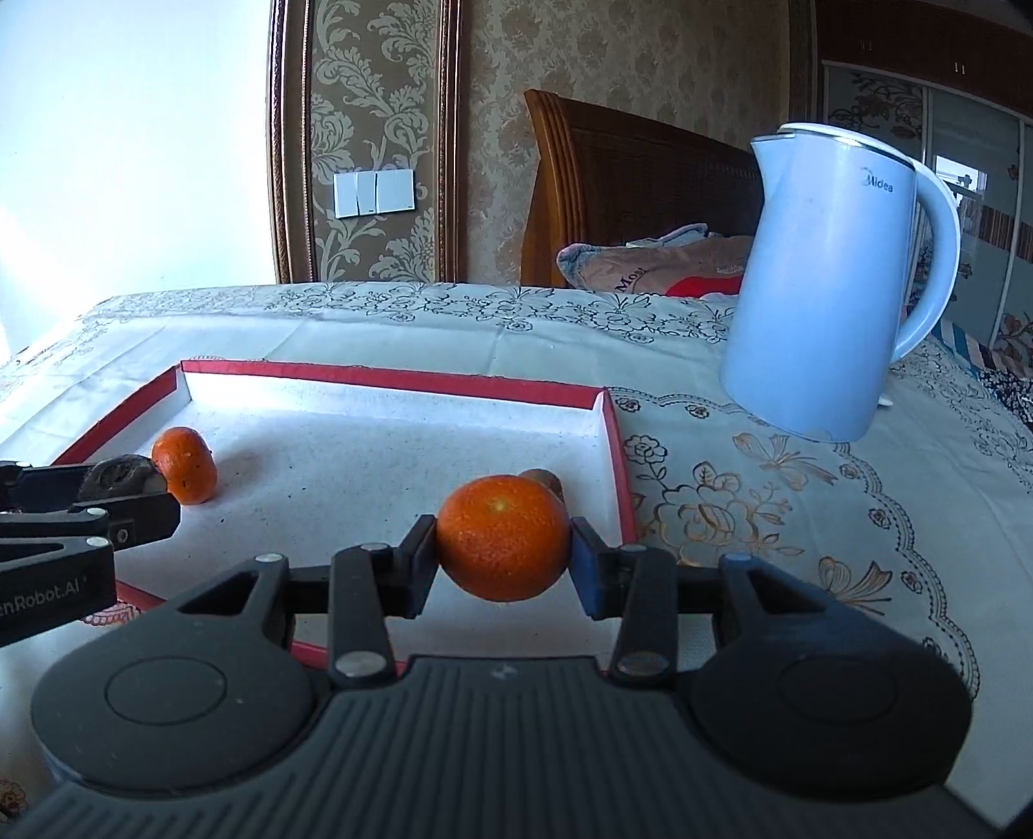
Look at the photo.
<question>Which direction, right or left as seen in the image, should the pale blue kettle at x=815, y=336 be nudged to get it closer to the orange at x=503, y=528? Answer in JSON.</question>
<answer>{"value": "left"}</answer>
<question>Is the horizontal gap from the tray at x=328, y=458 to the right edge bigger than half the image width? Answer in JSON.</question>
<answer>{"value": "yes"}</answer>
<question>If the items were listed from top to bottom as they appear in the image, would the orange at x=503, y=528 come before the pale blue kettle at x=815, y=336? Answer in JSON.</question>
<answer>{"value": "no"}</answer>
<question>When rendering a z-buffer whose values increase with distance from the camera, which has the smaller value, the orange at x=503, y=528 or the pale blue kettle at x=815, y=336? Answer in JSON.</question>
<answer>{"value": "the orange"}</answer>
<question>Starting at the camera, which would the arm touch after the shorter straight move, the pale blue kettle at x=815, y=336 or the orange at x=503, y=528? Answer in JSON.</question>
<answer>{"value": "the orange"}</answer>
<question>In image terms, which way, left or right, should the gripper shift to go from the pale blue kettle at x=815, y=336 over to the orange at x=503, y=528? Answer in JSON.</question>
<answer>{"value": "left"}</answer>
